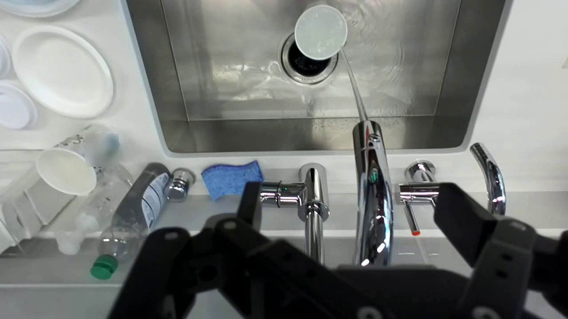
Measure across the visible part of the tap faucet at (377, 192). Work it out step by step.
Real size ≈ 2.7 cm
Edges: (357, 192), (391, 192)
Size in the image = 391 − 357 = 34 px
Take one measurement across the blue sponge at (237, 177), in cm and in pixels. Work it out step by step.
Real size ≈ 10.9 cm
Edges: (205, 184), (261, 173)
Size in the image = √((261 − 205)² + (184 − 173)²) = 57 px
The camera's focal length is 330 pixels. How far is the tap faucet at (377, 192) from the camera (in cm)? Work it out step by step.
Distance from the camera = focal length × real size ÷ size in the image = 330 × 2.7 ÷ 34 = 26.2 cm
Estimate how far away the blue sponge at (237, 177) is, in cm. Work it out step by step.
Distance from the camera = focal length × real size ÷ size in the image = 330 × 10.9 ÷ 57 = 63.1 cm
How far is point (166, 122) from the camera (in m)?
0.631
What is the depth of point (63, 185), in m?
0.523
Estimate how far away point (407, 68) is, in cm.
69.6
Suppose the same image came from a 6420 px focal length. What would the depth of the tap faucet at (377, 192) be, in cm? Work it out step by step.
Distance from the camera = focal length × real size ÷ size in the image = 6420 × 2.7 ÷ 34 = 509.8 cm
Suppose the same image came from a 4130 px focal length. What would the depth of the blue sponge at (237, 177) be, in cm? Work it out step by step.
Distance from the camera = focal length × real size ÷ size in the image = 4130 × 10.9 ÷ 57 = 789.8 cm
